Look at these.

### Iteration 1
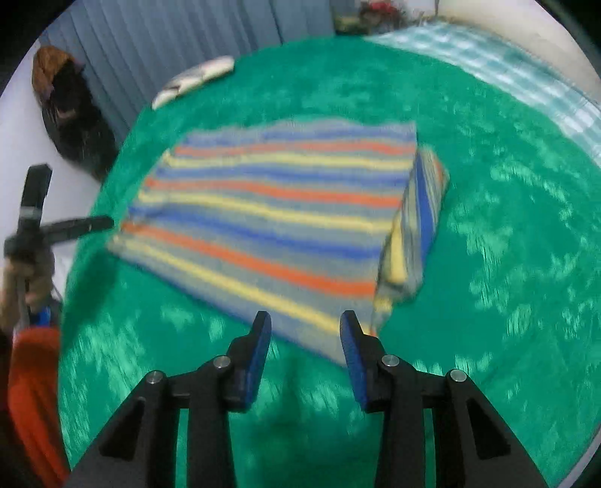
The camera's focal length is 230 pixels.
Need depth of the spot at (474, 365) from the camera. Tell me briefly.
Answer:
I'd estimate 4.2 inches.

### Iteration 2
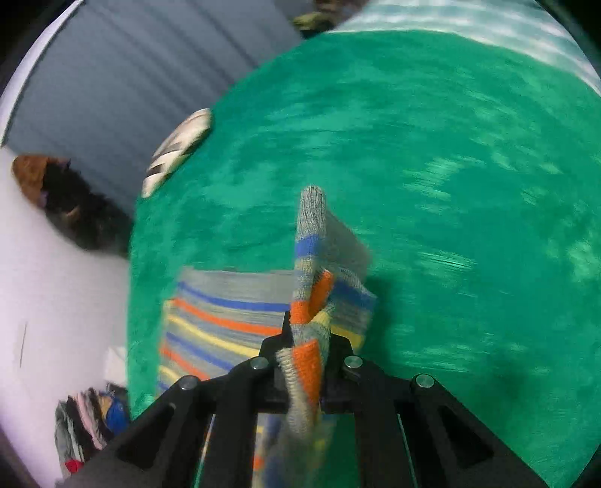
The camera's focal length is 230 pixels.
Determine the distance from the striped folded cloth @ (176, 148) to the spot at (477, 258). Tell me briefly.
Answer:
It's about 35.8 inches.
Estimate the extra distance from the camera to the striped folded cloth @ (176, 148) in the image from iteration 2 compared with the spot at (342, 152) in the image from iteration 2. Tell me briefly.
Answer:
About 16.3 inches further away.
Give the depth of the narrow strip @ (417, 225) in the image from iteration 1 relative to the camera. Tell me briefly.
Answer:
Maybe 6.5 inches.
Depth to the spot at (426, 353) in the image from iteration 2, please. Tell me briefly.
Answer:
I'd say 5.5 inches.
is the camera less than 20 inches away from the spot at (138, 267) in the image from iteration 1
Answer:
Yes
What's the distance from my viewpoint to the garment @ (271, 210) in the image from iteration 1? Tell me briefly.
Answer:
Approximately 8.4 inches.
